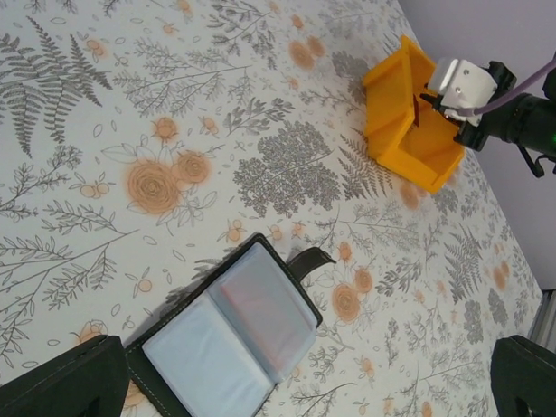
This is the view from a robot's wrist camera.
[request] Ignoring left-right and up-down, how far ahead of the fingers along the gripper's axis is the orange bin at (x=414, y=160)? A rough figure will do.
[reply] about 16 inches
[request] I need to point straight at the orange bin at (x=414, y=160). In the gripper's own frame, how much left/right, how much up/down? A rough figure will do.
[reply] right by 5 inches and down by 3 inches
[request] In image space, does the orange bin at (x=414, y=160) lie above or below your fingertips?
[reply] above
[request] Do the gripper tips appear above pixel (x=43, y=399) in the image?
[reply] yes
